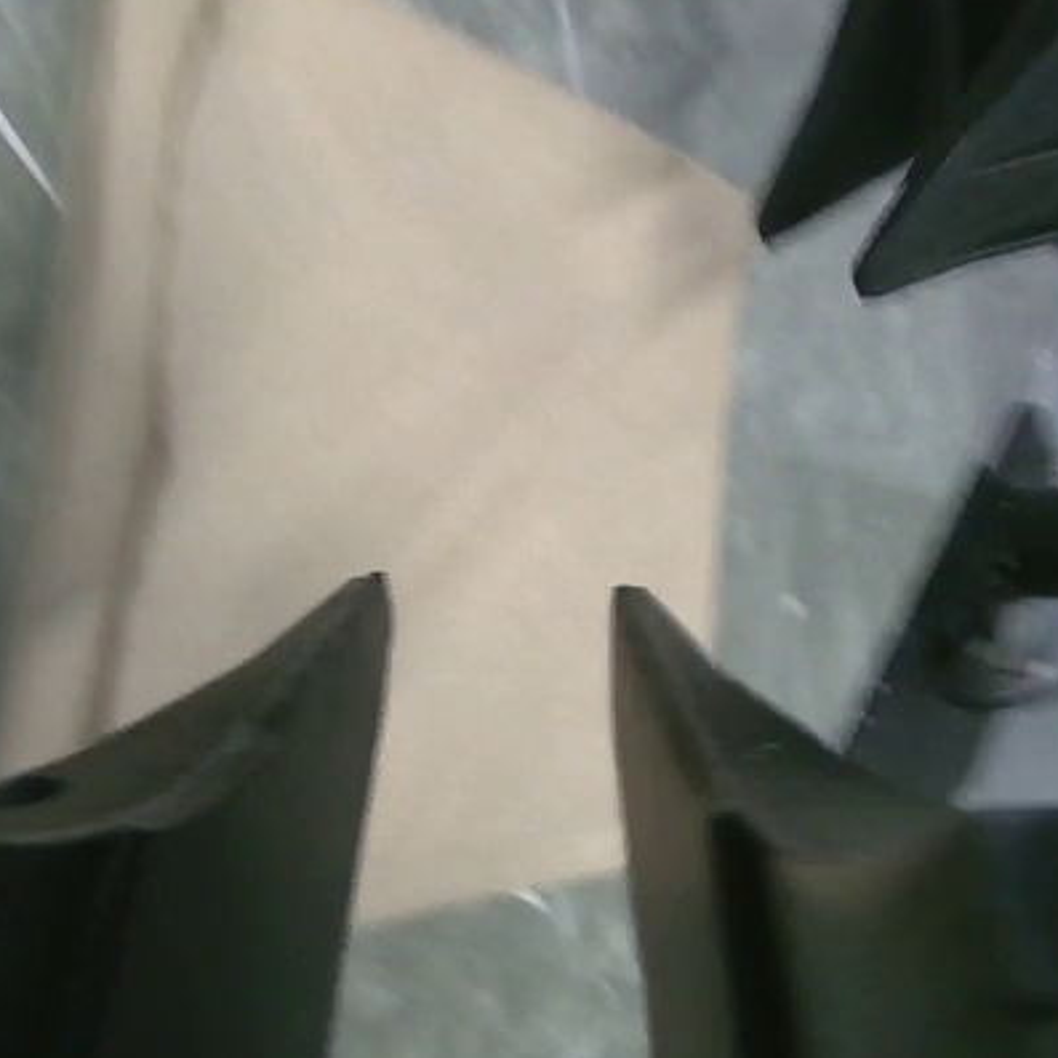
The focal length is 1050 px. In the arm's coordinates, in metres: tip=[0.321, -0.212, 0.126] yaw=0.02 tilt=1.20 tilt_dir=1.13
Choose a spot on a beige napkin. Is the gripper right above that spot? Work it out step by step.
Beige napkin: at (401, 310)
Going straight down, the gripper lands at: (109, 597)
Gap right in the picture ≈ 0.077 m
Gap up in the picture ≈ 0.079 m
Picture right, in the arm's axes = (cos(yaw), sin(yaw)) = (cos(0.02), sin(0.02)) = (1.000, 0.020)
Picture up, in the arm's axes = (-sin(yaw), cos(yaw)) = (-0.020, 1.000)
Move = gap right × picture right + gap up × picture up = 0.077 × (1.000, 0.020) + 0.079 × (-0.020, 1.000) = (0.075, 0.081) m
New position = tip + move = (0.321, -0.212) + (0.075, 0.081) = (0.396, -0.131) m
Distance to move = √(0.075² + 0.081²) = 0.110 m
Lined up (within 0.02 m)? 0.110 ≥ 0.02, so no
